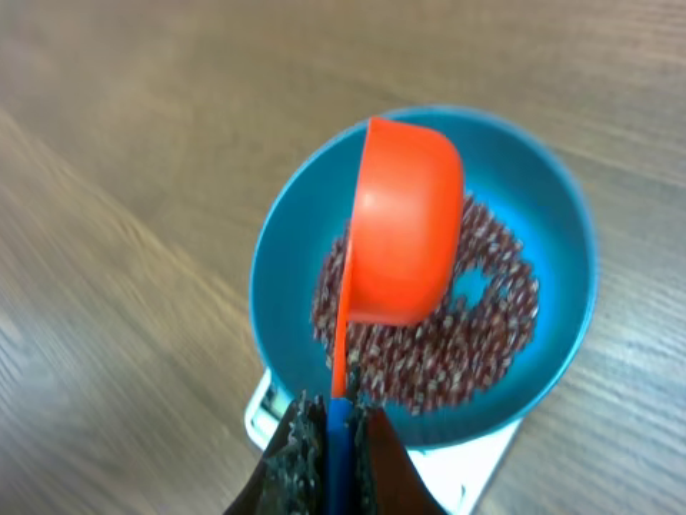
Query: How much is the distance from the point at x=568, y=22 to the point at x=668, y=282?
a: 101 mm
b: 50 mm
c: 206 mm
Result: c: 206 mm
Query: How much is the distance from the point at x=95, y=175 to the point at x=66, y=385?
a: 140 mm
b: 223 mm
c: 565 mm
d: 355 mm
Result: b: 223 mm
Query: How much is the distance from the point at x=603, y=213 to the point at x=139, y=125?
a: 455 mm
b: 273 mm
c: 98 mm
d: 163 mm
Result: a: 455 mm
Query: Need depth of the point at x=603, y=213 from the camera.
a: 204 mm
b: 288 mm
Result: b: 288 mm
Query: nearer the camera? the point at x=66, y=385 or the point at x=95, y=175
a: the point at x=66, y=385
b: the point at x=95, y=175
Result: a: the point at x=66, y=385
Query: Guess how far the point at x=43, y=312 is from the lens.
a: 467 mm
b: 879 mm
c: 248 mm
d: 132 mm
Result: a: 467 mm
